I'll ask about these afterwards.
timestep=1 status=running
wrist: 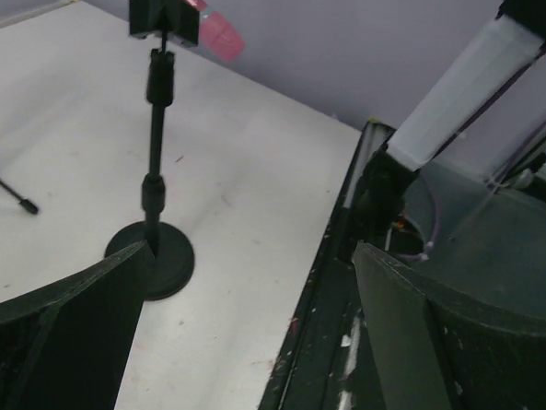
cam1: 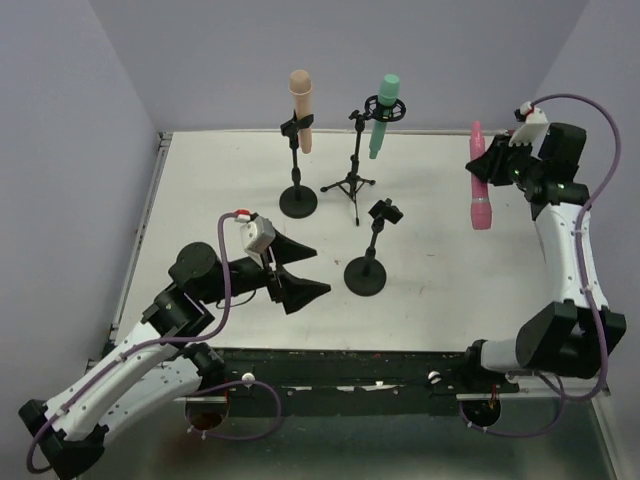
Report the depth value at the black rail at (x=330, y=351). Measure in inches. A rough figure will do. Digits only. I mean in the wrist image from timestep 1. 17
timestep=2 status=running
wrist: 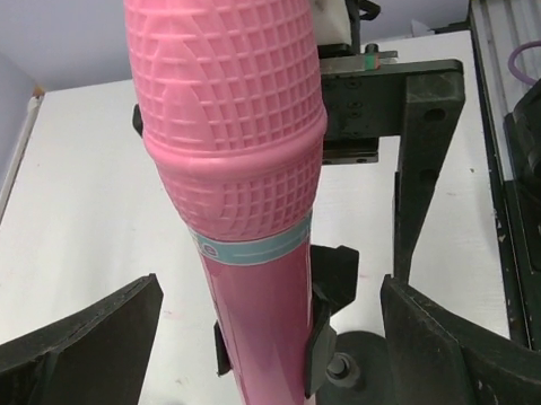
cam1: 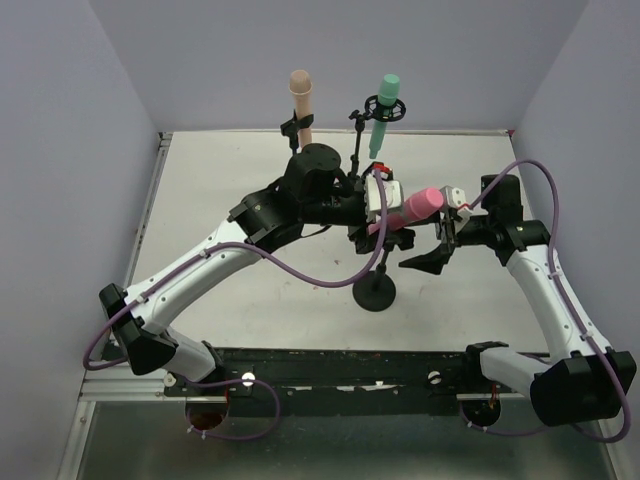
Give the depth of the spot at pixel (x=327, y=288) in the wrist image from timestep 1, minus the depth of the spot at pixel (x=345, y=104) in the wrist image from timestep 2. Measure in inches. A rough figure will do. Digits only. 12
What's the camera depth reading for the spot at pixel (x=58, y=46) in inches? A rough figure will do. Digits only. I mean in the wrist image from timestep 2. 30
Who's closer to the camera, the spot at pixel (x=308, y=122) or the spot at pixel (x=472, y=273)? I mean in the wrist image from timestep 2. spot at pixel (x=308, y=122)
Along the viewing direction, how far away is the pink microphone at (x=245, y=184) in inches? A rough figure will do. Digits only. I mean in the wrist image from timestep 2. 4
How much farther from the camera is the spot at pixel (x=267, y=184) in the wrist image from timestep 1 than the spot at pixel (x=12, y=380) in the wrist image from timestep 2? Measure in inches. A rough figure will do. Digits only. 21
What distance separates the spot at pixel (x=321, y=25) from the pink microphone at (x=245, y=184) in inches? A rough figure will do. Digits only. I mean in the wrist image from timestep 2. 4
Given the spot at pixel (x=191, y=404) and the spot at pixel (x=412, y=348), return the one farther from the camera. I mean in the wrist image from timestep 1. spot at pixel (x=191, y=404)
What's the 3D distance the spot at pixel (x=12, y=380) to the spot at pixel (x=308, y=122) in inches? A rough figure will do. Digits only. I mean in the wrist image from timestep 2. 3
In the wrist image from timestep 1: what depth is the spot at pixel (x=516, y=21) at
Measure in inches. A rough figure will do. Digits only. 13
